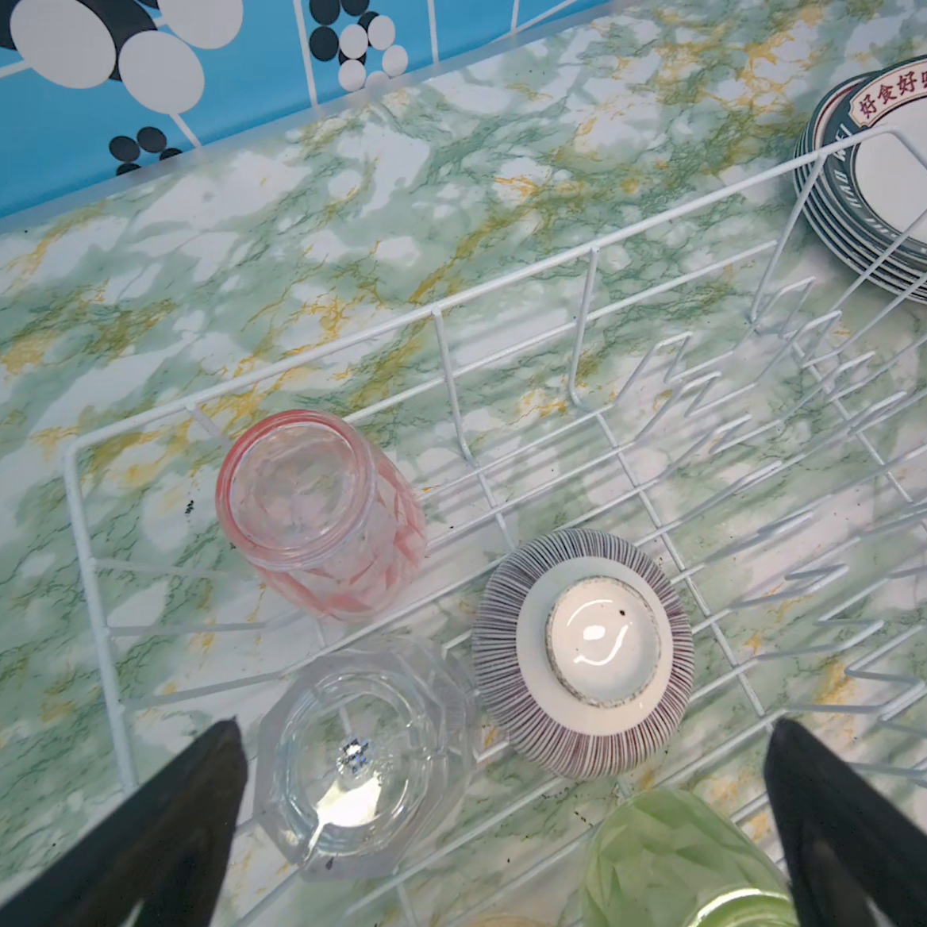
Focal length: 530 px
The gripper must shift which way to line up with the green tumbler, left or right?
right
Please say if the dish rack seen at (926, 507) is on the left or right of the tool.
right
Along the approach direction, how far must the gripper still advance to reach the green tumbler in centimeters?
approx. 3.8 cm
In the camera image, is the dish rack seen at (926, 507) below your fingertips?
no
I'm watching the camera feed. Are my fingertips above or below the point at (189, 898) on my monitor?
above
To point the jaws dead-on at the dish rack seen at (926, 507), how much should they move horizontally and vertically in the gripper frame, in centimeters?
27.3 cm right / 10.1 cm down
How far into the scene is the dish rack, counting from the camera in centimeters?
approx. 34.1 cm
